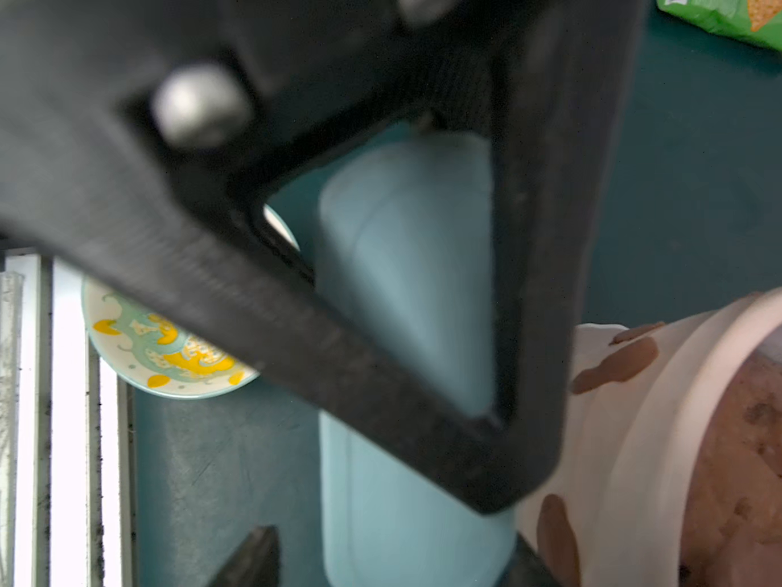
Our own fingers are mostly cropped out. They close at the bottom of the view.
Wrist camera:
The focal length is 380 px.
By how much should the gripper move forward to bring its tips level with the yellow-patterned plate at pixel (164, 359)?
5.9 inches.

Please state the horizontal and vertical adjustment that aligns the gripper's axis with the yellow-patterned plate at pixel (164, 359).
5.2 inches to the left, then 1.3 inches down.

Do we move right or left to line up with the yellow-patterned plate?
Left.

